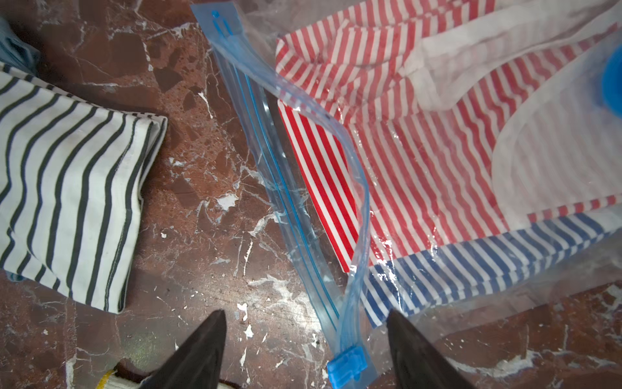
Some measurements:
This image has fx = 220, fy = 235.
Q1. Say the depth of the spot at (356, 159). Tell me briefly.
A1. 6.9 in from the camera.

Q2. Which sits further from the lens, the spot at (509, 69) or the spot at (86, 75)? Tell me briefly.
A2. The spot at (86, 75).

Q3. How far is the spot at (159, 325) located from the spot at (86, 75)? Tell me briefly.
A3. 10.4 in or so.

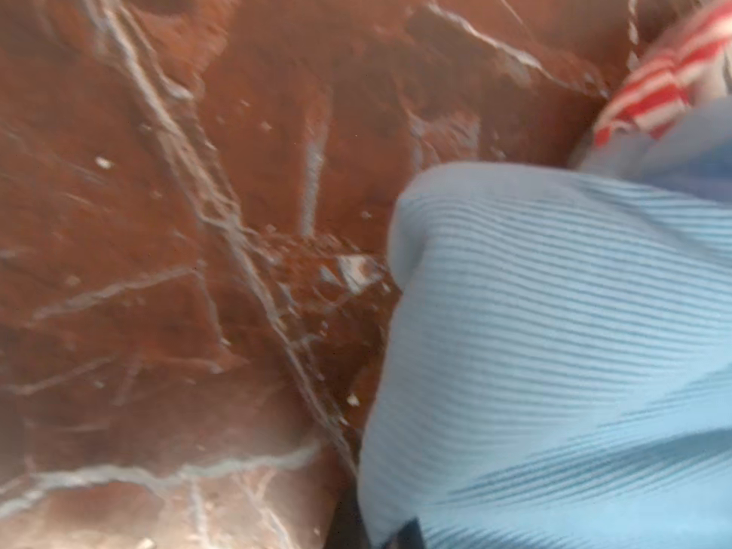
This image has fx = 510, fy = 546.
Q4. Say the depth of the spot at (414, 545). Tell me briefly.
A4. 3.2 in from the camera.

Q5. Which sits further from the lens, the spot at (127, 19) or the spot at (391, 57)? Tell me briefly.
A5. The spot at (391, 57).

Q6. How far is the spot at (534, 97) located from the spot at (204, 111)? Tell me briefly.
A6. 3.9 in or so.

